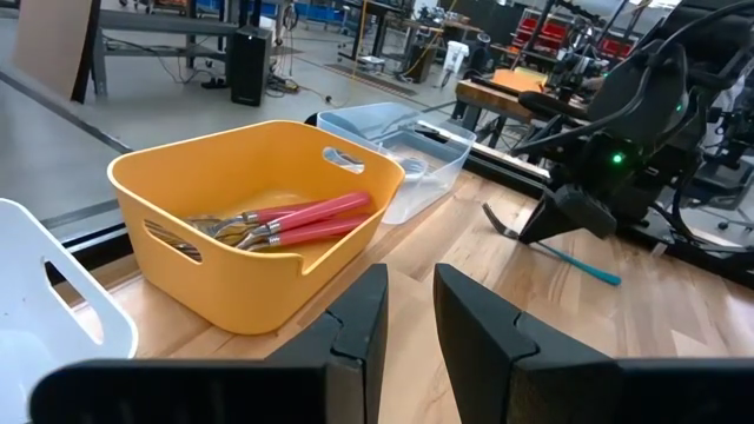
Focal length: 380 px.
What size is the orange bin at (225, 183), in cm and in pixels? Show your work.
True span ≈ 20.5 cm
Edges: (136, 257), (391, 198)
Apparent span = √((391 - 136)² + (257 - 198)²) = 262 px
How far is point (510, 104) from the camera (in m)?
1.500
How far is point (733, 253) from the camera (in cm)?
50.2
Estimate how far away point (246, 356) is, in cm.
23.3
